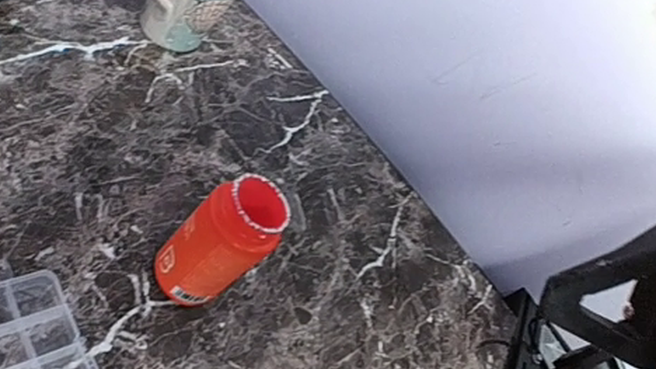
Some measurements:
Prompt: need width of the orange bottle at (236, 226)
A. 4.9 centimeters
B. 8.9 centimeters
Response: A.

